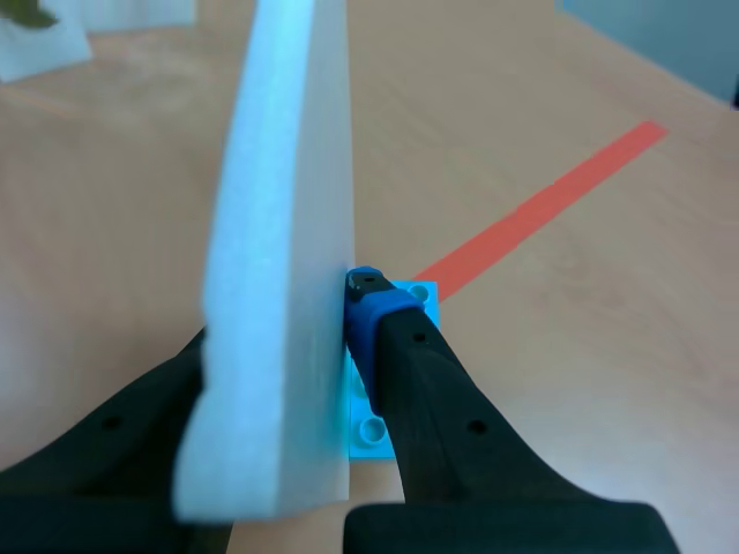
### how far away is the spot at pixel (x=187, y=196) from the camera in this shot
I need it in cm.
27.2 cm

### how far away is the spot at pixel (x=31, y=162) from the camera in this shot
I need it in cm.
27.1 cm

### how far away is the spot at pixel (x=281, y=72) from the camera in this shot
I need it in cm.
7.3 cm

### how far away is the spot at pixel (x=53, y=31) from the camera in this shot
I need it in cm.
31.1 cm

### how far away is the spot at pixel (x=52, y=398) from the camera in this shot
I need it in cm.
19.5 cm

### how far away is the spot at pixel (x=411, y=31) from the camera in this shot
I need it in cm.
42.5 cm

